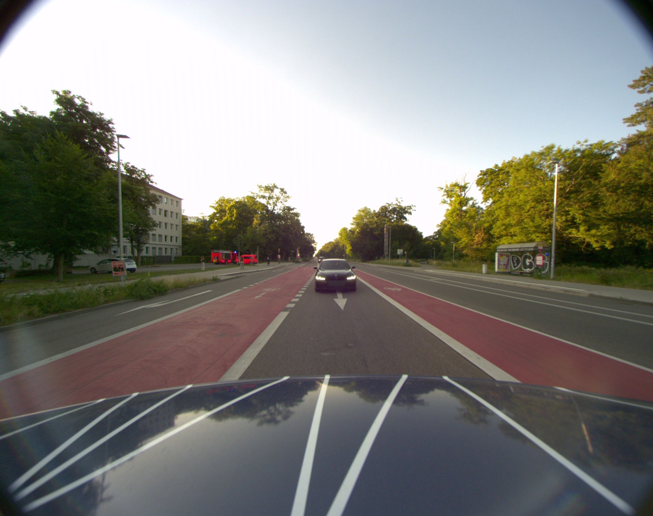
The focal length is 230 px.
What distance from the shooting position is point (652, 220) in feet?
103

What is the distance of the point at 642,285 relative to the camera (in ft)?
40.7

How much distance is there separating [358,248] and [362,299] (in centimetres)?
6438

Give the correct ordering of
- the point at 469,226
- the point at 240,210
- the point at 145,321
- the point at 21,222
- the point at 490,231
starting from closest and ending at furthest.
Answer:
the point at 145,321
the point at 21,222
the point at 490,231
the point at 469,226
the point at 240,210

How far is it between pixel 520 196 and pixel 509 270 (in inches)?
519

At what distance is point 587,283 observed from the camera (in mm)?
14643

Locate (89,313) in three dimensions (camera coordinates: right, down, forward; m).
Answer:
(-7.58, 1.69, 7.30)

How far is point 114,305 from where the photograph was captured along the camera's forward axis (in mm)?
8277

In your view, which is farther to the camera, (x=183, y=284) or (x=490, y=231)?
(x=490, y=231)

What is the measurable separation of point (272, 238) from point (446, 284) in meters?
52.8

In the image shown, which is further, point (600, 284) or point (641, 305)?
point (600, 284)

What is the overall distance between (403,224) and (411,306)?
225ft

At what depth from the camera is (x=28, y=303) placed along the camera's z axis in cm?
644

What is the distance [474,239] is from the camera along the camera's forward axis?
36890mm

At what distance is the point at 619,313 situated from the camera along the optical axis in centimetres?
758

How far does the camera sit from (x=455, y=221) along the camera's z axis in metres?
52.8

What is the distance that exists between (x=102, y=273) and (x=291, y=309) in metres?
26.1

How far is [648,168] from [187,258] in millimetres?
80139

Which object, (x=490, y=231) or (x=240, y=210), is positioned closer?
(x=490, y=231)

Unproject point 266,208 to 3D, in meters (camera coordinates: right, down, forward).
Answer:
(-15.82, -13.40, 59.65)

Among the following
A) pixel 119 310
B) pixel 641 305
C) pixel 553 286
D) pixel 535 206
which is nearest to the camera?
pixel 119 310

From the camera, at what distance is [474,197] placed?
51112 millimetres

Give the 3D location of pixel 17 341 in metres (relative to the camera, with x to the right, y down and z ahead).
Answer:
(-6.93, 1.80, 5.11)
